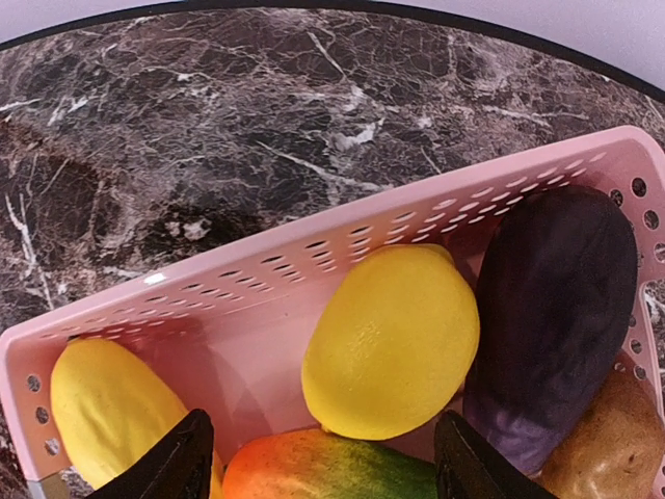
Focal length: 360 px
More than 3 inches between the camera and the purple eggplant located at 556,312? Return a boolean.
True
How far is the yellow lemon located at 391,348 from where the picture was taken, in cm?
Around 11.6 centimeters.
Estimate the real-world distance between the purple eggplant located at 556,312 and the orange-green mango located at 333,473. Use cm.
Around 10.4 centimeters.
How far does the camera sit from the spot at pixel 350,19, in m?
Around 0.208 meters.
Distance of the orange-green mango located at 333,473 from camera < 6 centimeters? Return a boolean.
False
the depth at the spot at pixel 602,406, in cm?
Around 11.7 centimeters.
